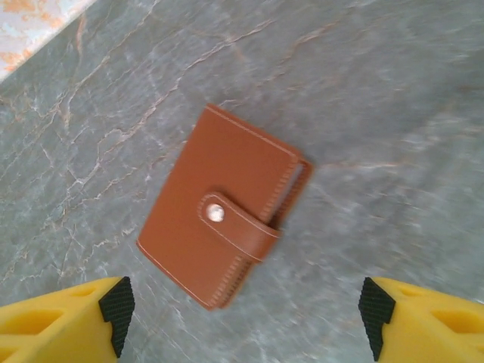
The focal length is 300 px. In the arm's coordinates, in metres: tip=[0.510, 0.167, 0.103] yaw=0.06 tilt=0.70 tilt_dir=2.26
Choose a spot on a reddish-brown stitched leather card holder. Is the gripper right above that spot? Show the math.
Reddish-brown stitched leather card holder: pixel (234, 183)
Where the gripper would land: (310, 253)
Gap right in the image ≈ -0.038 m
Gap up in the image ≈ 0.039 m
Image right, in the arm's axes = (cos(yaw), sin(yaw)) = (cos(0.06), sin(0.06)) = (0.998, 0.060)
Image up, in the arm's axes = (-sin(yaw), cos(yaw)) = (-0.060, 0.998)
Move = gap right × image right + gap up × image up = -0.038 × (0.998, 0.060) + 0.039 × (-0.060, 0.998) = (-0.040, 0.037) m
Goal = tip + move = (0.510, 0.167) + (-0.040, 0.037) = (0.470, 0.204) m
Distance to move = √((-0.040)² + 0.037²) = 0.054 m
Lined up (within 0.02 m)? 0.054 ≥ 0.02, so no
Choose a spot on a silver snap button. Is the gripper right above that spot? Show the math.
Silver snap button: pixel (215, 212)
Where the gripper would land: (310, 253)
Gap right in the image ≈ -0.047 m
Gap up in the image ≈ 0.024 m
Image right, in the arm's axes = (cos(yaw), sin(yaw)) = (cos(0.06), sin(0.06)) = (0.998, 0.060)
Image up, in the arm's axes = (-sin(yaw), cos(yaw)) = (-0.060, 0.998)
Move = gap right × image right + gap up × image up = -0.047 × (0.998, 0.060) + 0.024 × (-0.060, 0.998) = (-0.048, 0.021) m
Goal = tip + move = (0.510, 0.167) + (-0.048, 0.021) = (0.462, 0.188) m
Distance to move = √((-0.048)² + 0.021²) = 0.052 m
Lined up (within 0.02 m)? 0.052 ≥ 0.02, so no
